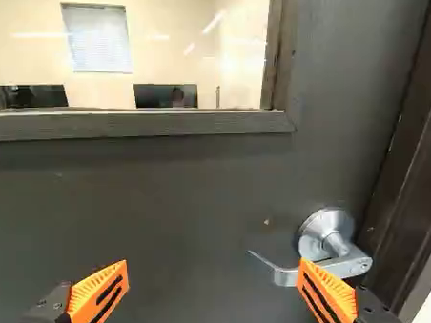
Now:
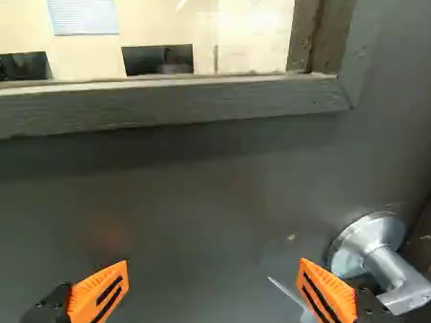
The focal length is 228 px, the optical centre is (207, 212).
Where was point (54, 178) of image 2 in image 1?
[109, 166]
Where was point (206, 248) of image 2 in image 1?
[203, 225]
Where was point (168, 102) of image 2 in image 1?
[183, 122]
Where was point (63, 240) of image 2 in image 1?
[106, 210]
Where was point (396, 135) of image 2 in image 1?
[333, 150]
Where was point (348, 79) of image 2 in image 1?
[292, 113]
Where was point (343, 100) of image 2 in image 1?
[291, 125]
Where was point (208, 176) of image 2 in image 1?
[205, 171]
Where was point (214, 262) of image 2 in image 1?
[208, 238]
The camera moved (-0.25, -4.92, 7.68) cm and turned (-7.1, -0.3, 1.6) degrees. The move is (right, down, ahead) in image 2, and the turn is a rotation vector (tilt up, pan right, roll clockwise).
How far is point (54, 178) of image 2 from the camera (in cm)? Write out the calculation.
Same point in image 1: (109, 166)
Lens distortion: small
Without the rotation = (109, 166) rotated by (7.1, 0.3, -1.6) degrees = (106, 139)
Parallax in x = 106 − 54 = 52 px
Pixels from centre = 106 − 207 = -101 px
Depth = (focal length × move right − pixels from centre × move ahead) ÷ parallax = (228 × (-0.25) − (-101) × 7.68) ÷ 52 = (-57 − (-775.68)) ÷ 52 = 718.68 ÷ 52 = 13.8 cm
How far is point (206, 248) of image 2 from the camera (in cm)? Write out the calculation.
Same point in image 1: (203, 225)
Lens distortion: small
Without the rotation = (203, 225) rotated by (7.1, 0.3, -1.6) degrees = (204, 197)
Parallax in y = 197 − 248 = -51 px
Pixels from centre = 197 − 212 = -15 px
Depth = (focal length × move down − pixels from centre × move ahead) ÷ parallax = (228 × (-4.92) − (-15) × 7.68) ÷ (-51) = (-1121.76 − (-115.2)) ÷ (-51) = -1006.56 ÷ (-51) = 19.7 cm
